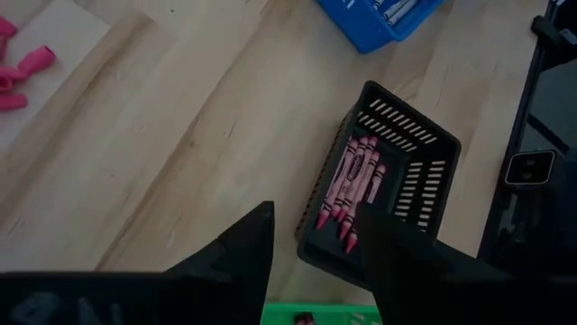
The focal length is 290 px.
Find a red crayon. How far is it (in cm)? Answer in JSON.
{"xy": [353, 171], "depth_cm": 27.9}
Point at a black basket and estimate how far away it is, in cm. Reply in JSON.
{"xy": [417, 147], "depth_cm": 29.1}
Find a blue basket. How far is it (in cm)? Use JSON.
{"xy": [353, 13], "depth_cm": 27.1}
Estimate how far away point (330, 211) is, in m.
0.266
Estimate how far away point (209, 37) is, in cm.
25.9
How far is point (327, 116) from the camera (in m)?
0.288
